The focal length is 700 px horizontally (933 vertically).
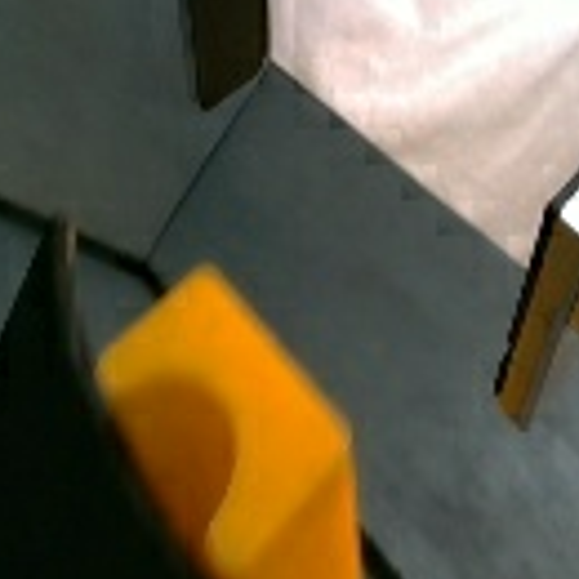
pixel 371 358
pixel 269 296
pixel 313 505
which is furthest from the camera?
pixel 269 296

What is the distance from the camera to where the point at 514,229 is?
558mm

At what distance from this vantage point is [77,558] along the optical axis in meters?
0.141

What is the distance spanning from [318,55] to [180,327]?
21.20 inches

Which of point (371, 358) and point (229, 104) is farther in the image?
point (229, 104)

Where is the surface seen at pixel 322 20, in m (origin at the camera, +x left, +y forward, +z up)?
(-0.032, 0.657, 0.186)

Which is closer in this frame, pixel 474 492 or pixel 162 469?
pixel 162 469

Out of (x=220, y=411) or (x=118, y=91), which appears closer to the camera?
(x=220, y=411)

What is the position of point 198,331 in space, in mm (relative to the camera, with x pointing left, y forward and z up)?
(18, 142, -7)

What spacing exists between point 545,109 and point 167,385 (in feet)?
1.592

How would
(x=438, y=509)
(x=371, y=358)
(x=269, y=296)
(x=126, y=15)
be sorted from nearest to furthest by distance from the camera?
(x=438, y=509)
(x=371, y=358)
(x=269, y=296)
(x=126, y=15)

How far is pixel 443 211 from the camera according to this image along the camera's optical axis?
503mm

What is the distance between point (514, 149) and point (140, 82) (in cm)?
29.3

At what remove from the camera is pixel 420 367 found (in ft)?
1.362

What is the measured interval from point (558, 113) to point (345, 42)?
198 millimetres

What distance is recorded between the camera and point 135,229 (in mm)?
468

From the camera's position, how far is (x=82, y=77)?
445 millimetres

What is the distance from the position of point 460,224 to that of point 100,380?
389 mm

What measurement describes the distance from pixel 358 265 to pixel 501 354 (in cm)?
10.4

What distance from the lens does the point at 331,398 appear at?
402mm

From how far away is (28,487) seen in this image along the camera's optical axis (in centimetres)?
15.3

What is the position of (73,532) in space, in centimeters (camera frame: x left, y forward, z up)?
(4.4, 14.3, -3.8)

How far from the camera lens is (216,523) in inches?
4.74
